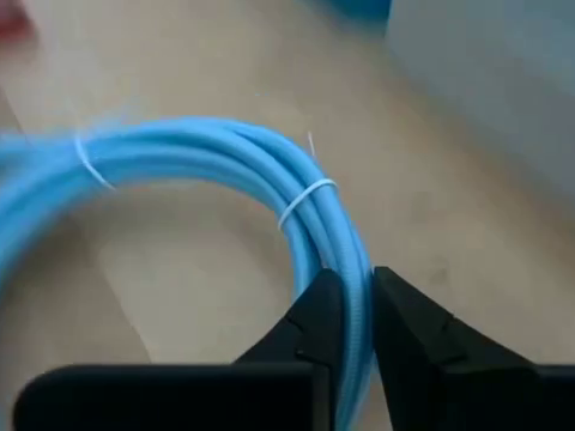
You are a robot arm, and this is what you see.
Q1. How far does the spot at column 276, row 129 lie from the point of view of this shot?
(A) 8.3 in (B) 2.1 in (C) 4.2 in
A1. A

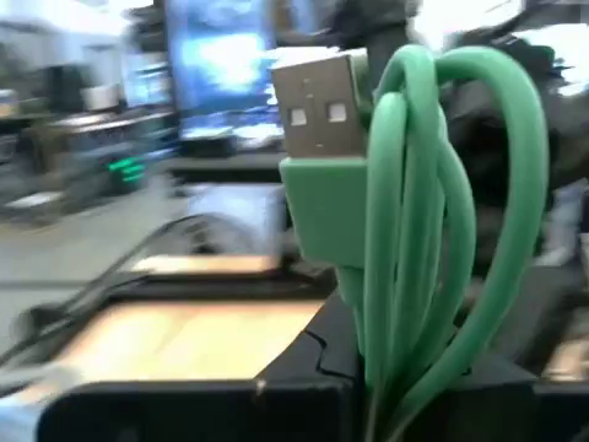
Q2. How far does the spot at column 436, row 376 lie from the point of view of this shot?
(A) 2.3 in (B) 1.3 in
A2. A

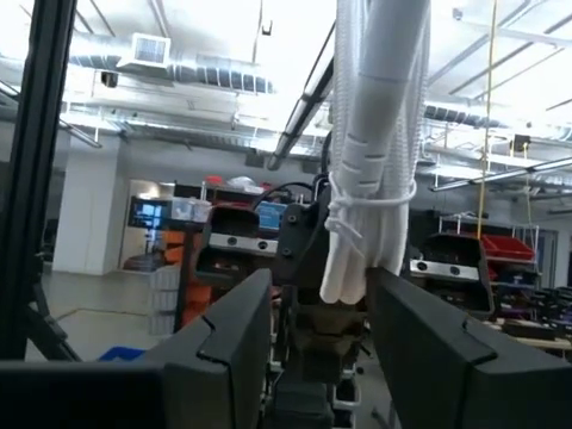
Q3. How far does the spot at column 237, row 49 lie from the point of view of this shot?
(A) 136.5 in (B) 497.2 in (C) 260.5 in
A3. A

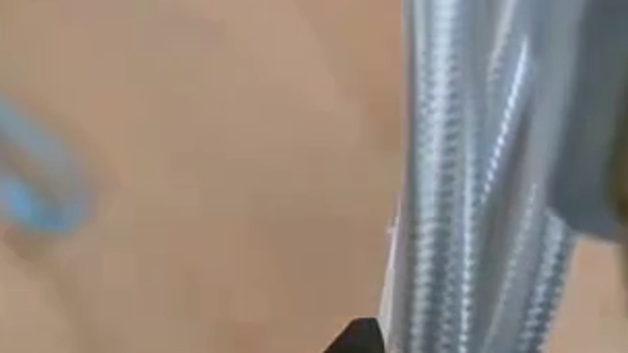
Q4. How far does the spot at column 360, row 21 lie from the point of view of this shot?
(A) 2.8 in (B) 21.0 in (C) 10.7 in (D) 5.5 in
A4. C

